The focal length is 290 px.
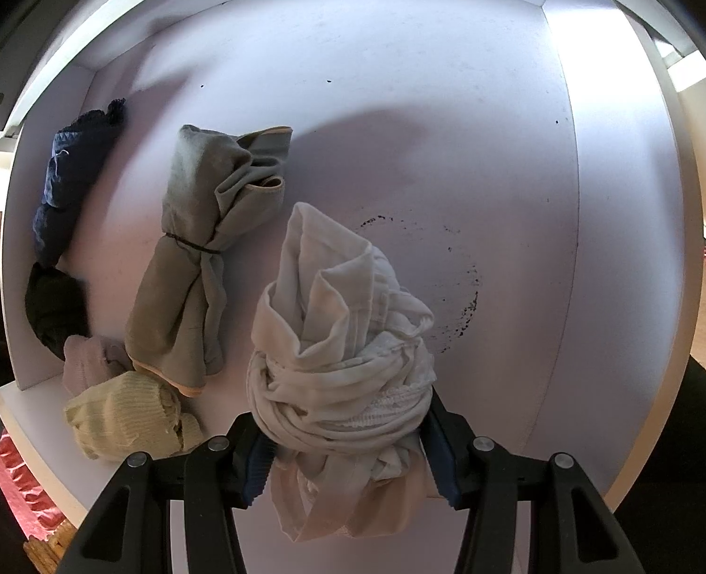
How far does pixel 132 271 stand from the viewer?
170mm

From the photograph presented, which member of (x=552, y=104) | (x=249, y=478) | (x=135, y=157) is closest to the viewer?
(x=249, y=478)

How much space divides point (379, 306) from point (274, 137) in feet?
0.330

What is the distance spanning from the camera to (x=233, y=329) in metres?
0.156

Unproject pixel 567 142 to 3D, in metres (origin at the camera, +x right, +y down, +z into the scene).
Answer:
(0.116, -0.081, 0.111)

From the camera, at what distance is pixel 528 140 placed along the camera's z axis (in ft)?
0.381

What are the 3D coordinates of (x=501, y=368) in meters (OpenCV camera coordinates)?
(0.074, 0.039, 0.126)

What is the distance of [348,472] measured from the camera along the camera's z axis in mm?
78

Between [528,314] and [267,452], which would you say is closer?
[267,452]

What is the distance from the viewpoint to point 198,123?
14.8 cm

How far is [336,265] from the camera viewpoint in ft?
0.296

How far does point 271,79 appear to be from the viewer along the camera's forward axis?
0.136 m

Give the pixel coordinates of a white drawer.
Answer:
(615, 218)

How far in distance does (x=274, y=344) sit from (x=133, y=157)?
206mm

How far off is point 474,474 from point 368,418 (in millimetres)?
37

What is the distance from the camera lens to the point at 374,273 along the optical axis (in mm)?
87

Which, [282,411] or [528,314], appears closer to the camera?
[282,411]

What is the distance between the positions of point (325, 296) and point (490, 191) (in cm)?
9.7
